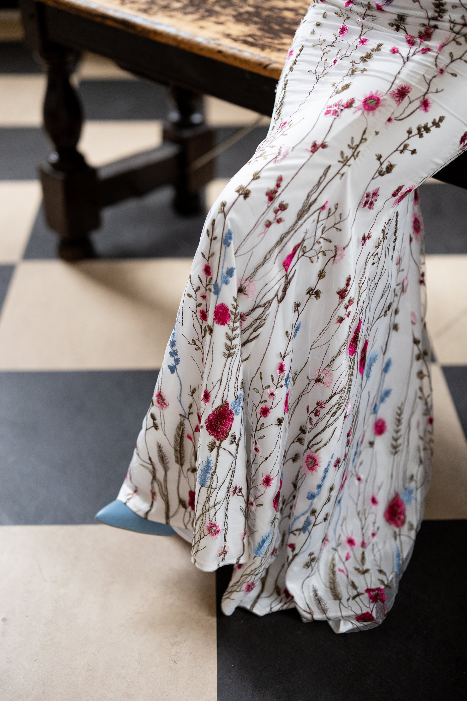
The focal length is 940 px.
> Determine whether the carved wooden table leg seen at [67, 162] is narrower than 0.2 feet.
No
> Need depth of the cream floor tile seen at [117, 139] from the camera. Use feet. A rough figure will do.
Roughly 8 feet
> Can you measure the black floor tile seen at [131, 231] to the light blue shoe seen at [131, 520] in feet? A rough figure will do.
Roughly 3 feet
